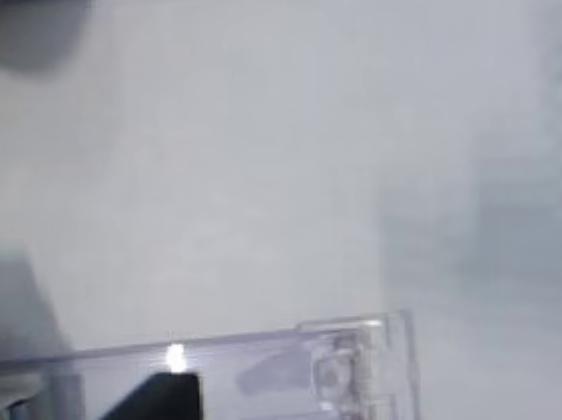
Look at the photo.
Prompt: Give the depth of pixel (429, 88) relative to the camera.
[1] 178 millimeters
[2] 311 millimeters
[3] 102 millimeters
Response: 2

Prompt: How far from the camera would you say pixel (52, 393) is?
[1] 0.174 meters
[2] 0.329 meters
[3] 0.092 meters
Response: 2

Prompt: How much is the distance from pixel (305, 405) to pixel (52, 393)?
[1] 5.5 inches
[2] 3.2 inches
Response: 2

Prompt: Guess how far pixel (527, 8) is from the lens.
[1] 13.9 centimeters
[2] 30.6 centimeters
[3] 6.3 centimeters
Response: 2

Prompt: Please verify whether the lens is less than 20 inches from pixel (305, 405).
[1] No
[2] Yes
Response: 2

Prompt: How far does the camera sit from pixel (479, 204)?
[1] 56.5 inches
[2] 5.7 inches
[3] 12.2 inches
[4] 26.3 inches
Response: 3

